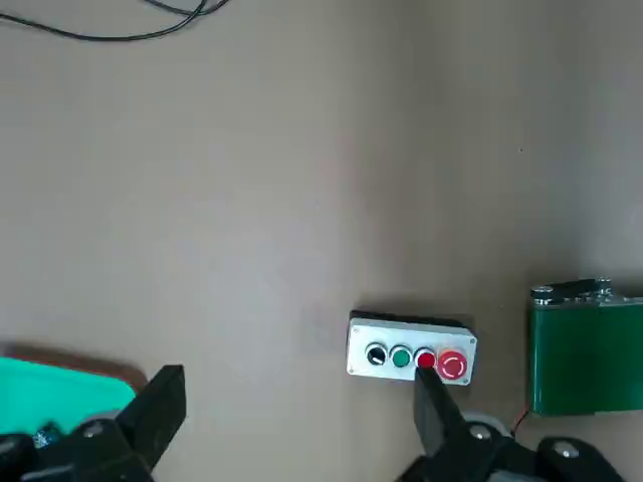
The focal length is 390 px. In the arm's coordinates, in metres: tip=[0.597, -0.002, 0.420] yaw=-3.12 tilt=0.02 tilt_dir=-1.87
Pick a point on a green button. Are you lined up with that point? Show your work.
Green button: at (400, 358)
Going straight down, the gripper lands at: (320, 249)
Gap right in the image ≈ 0.105 m
Gap up in the image ≈ -0.137 m
Image right, in the arm's axes = (cos(yaw), sin(yaw)) = (cos(-3.12), sin(-3.12)) = (-1.000, -0.022)
Image up, in the arm's axes = (-sin(yaw), cos(yaw)) = (0.022, -1.000)
Move = gap right × image right + gap up × image up = 0.105 × (-1.000, -0.022) + (-0.137) × (0.022, -1.000) = (-0.108, 0.135) m
New position = tip + move = (0.597, -0.002) + (-0.108, 0.135) = (0.489, 0.133) m
Length of the move = √((-0.108)² + 0.135²) = 0.173 m
Lined up (within 0.02 m)? 0.173 ≥ 0.02, so no
